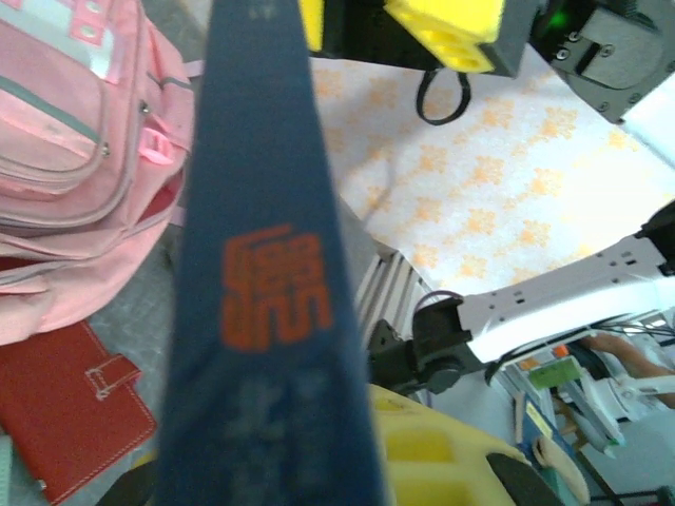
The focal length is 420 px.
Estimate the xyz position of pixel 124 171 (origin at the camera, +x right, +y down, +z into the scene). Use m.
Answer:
(-0.168, -0.067, 0.334)

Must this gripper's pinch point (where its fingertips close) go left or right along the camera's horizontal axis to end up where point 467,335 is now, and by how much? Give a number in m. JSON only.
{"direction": "right", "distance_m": 0.143}

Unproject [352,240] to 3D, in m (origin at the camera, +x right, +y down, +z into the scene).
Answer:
(0.034, -0.022, 0.700)

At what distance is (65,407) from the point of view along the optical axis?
264 millimetres

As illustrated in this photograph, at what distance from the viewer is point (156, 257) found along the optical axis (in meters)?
0.391

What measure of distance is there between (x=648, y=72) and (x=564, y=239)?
1.707 ft

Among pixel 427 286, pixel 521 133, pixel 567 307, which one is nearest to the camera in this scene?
pixel 567 307

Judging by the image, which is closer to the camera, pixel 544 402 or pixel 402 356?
pixel 402 356

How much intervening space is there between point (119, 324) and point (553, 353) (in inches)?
37.84

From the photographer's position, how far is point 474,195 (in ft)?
2.355

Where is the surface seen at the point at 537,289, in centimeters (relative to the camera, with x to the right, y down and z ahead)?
(21.2, 3.7, 42.7)

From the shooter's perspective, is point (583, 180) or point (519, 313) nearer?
point (519, 313)

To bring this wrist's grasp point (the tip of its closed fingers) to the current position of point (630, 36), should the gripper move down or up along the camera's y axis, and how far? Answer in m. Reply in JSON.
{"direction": "up", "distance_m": 0.154}

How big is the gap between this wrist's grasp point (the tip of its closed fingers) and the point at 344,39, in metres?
0.175

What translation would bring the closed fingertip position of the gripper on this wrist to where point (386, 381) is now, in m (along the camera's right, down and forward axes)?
(0.065, 0.120, 0.412)

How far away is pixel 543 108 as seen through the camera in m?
0.623

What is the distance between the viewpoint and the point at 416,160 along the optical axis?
2.370ft

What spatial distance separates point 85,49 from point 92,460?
0.330m

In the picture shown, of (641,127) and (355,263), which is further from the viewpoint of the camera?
(355,263)

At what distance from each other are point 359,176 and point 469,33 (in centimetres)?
65.7

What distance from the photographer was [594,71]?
0.787 ft

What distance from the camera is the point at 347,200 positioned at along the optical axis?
79.6 centimetres

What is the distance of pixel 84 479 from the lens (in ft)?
0.831

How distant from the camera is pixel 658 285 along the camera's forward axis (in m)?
0.366

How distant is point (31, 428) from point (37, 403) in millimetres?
15

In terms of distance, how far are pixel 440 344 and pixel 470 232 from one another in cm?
35.1

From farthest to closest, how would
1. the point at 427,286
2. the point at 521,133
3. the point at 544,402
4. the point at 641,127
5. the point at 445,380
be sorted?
1. the point at 544,402
2. the point at 427,286
3. the point at 521,133
4. the point at 445,380
5. the point at 641,127
